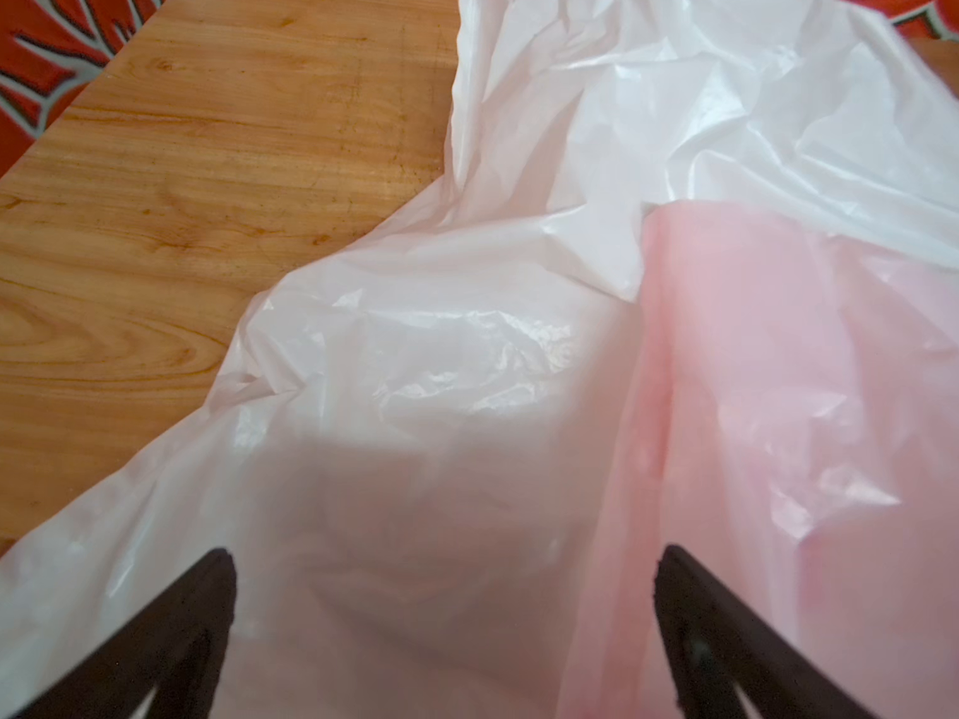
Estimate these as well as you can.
**Determine the left-right offset of the white bag at x=389, y=457 from the fingertips. Tell me briefly.**
From here, 0.020 m left.

**how far forward along the gripper's axis is the pink bag at x=831, y=433 relative to the finger tips
Answer in a sentence.**
I'd say 0.017 m.

**How far apart sideways are the gripper tips and the pink bag at x=831, y=433, and in what direction? Tell me briefly.**
About 0.092 m right.

**Per the end effector's camera, does it need to go up or down to point at the pink bag at x=831, y=433? Tell me briefly.**
Up from the camera's view.

**Along the approach axis, how far is the white bag at x=389, y=457 ahead of the jaws? Tell me briefly.**
Still 0.053 m.

